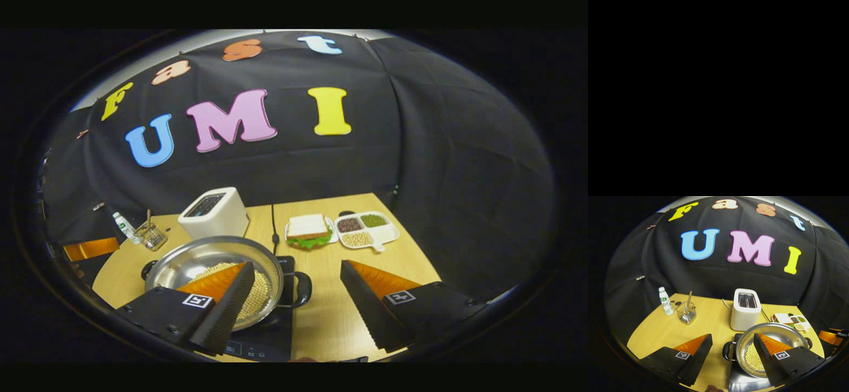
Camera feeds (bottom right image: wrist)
<question>How long would a straight line from the table at (667, 332) to the bottle at (666, 301) be?</question>
<answer>7.8 inches</answer>
<question>Could you tell me how far apart pixel (716, 243) and pixel (701, 276) really are?</question>
<answer>13.4 inches</answer>
<question>How far does the toaster at (745, 310) lie from the point of view of this shot?</question>
<answer>12.8 inches</answer>
<question>Is the bottle at (666, 301) less than 8.8 inches away from where the picture was taken?</question>
<answer>no</answer>
<question>Not the pixel distance, the real one: how far is the toaster at (745, 310) from pixel (708, 290)?</question>
<answer>20.8 inches</answer>
<question>Distance of pixel (759, 298) from the lens?</question>
<answer>29.5 inches</answer>
<question>7 inches — is the table at (667, 332) closer than that to the camera?</question>
<answer>no</answer>
<question>Compute the depth of pixel (716, 243) in camera coordinates.</question>
<answer>22.8 inches</answer>
